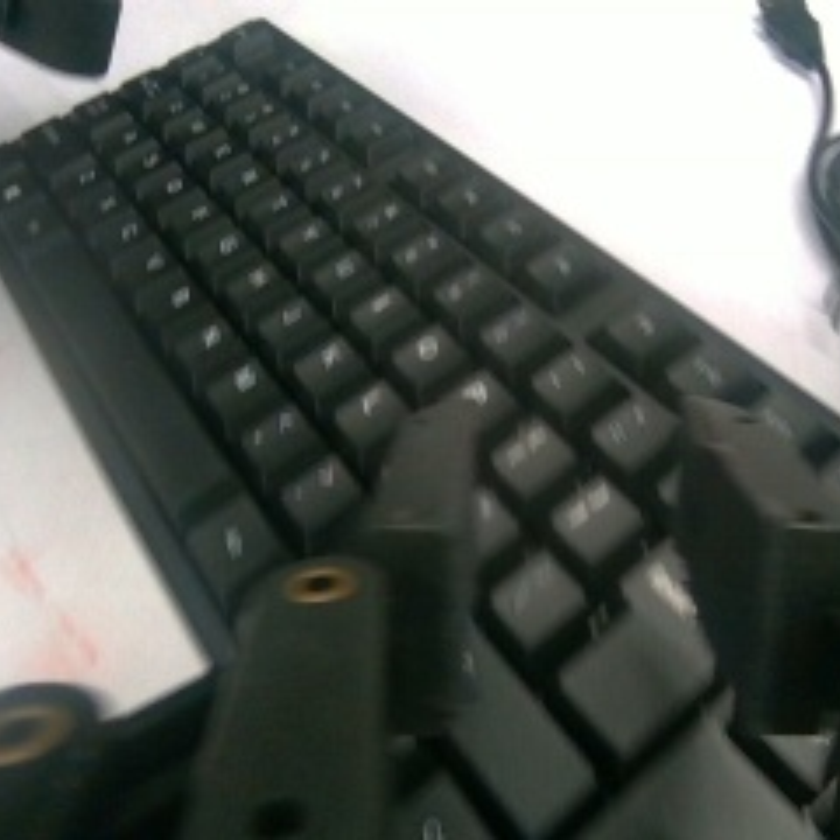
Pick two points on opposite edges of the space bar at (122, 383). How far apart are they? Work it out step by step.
Actual size ≈ 1.6 cm
Edges: (98, 400), (156, 361)
Size in the image = √((156 − 98)² + (400 − 361)²) = 70 px
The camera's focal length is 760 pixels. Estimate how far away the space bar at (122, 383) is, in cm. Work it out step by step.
Distance = focal length × actual size ÷ size in the image = 760 × 1.6 ÷ 70 = 17.4 cm
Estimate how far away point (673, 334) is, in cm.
17.0
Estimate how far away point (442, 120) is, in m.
0.267
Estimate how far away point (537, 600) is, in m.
0.137
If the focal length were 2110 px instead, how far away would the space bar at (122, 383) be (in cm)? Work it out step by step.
Distance = focal length × actual size ÷ size in the image = 2110 × 1.6 ÷ 70 = 48.2 cm
